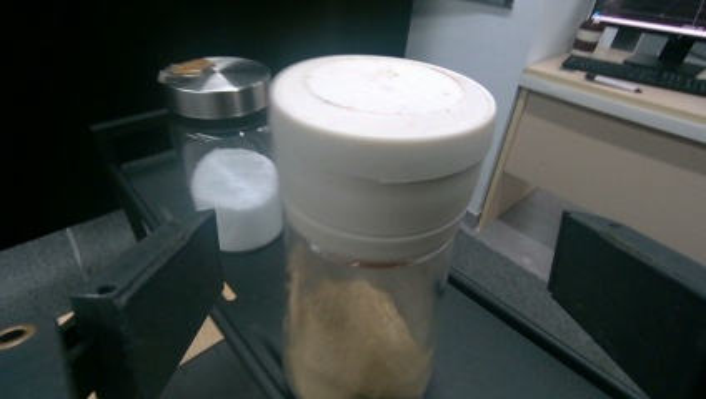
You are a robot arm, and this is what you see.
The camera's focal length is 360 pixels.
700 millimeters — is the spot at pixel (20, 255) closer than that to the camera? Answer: No
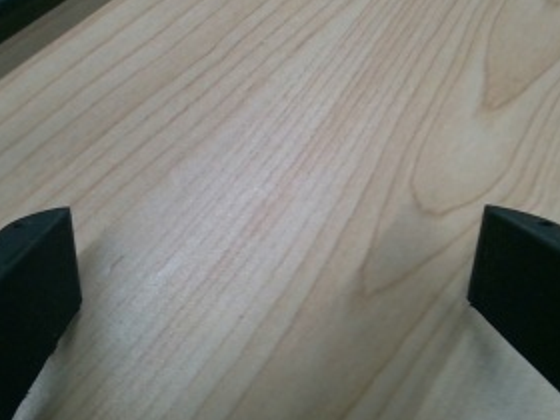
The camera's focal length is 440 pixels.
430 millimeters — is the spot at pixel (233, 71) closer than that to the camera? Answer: Yes
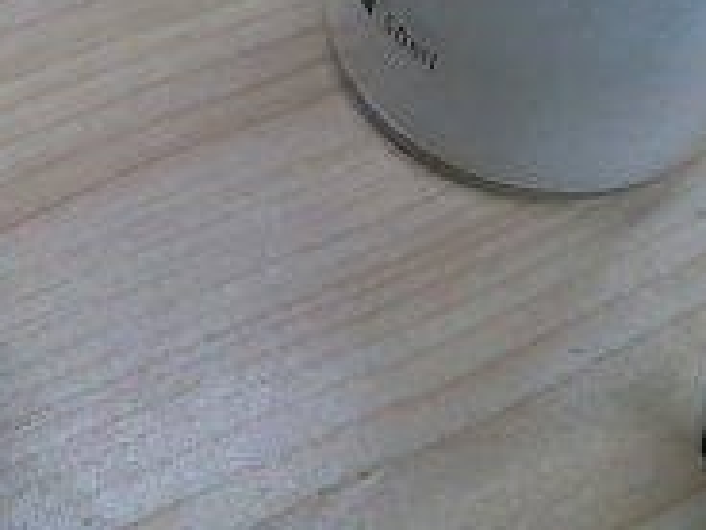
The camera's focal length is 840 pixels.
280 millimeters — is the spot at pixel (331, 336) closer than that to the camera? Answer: Yes
